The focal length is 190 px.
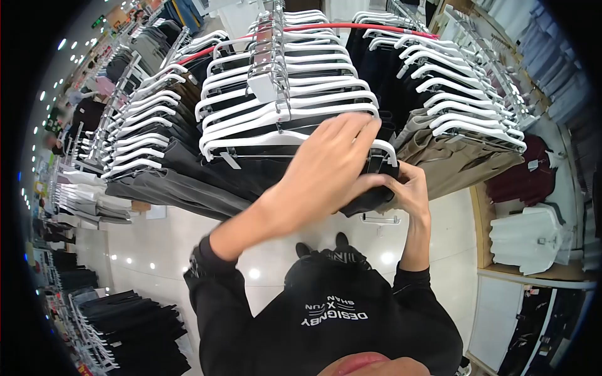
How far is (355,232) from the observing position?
1.597m

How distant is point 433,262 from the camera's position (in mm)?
1674

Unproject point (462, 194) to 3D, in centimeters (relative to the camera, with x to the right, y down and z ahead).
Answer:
(139.5, -0.2, 144.6)

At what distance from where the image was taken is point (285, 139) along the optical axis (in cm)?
27.1

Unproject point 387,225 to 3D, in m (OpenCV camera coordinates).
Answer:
(0.630, 0.269, 1.588)

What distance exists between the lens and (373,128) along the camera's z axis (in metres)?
0.213

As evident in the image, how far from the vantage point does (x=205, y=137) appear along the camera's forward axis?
314mm

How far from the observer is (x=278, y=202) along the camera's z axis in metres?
0.204

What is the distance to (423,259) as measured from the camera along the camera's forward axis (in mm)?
383

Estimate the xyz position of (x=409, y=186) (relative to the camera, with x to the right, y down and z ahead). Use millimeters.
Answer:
(169, -15, 316)

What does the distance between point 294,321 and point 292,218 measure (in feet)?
0.616

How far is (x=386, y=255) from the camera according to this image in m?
1.653

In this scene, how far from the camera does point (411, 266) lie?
1.295 feet
